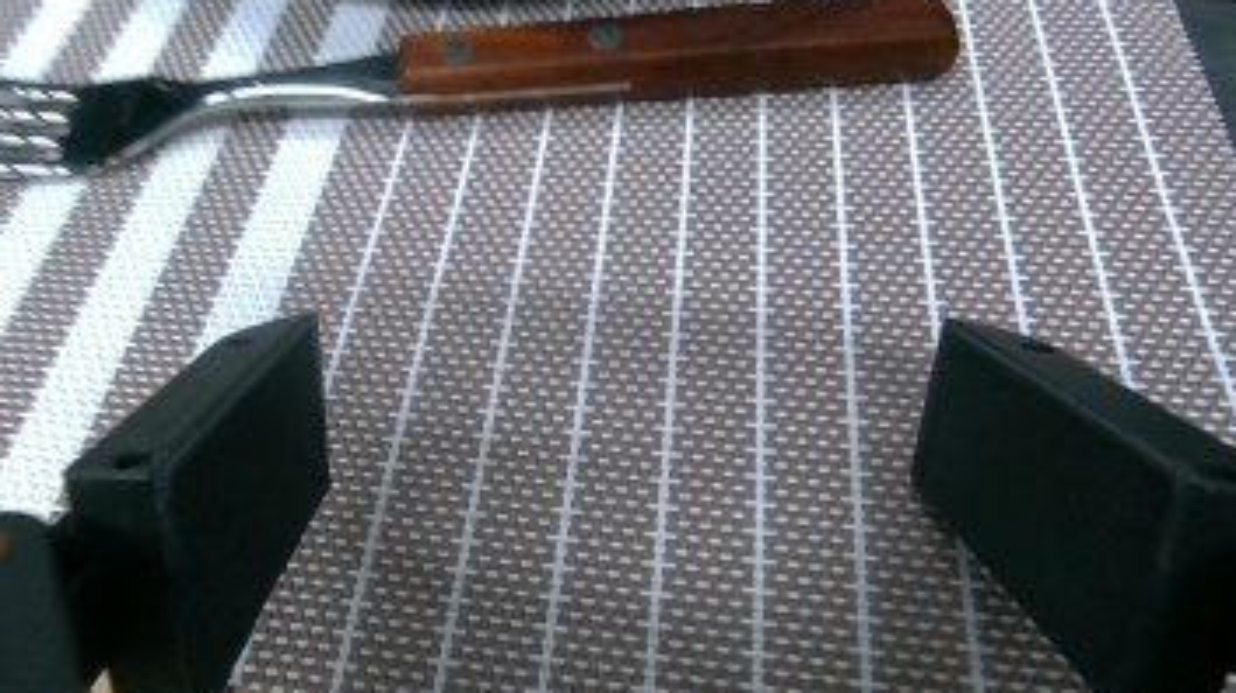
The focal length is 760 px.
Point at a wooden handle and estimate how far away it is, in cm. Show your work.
Pixel: (863, 36)
Edges: (399, 77), (954, 31)
Size in the image = sqrt((954 - 399)^2 + (77 - 31)^2) = 557 px
True size ≈ 9.8 cm
Distance = focal length * true size / size in the image = 760 * 9.8 / 557 = 13.4 cm
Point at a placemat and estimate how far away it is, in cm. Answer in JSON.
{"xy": [625, 554], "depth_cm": 10.0}
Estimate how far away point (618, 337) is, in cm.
11.6
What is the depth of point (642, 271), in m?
0.12
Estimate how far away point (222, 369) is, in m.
0.08
